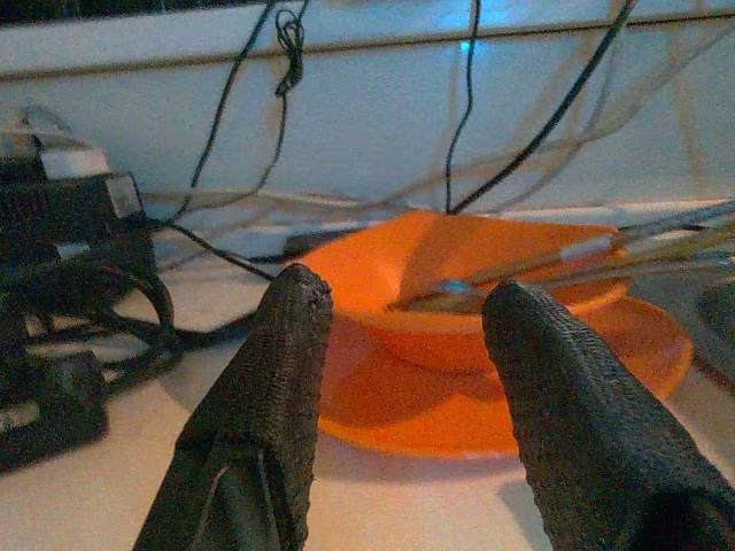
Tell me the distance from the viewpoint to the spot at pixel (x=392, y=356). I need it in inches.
10.9in

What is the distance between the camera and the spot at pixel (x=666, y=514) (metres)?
0.055m

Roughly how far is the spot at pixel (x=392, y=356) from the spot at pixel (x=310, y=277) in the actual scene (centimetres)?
18.6cm

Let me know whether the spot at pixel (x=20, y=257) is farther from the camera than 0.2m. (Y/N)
Y

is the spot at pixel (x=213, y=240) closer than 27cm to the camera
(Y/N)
N

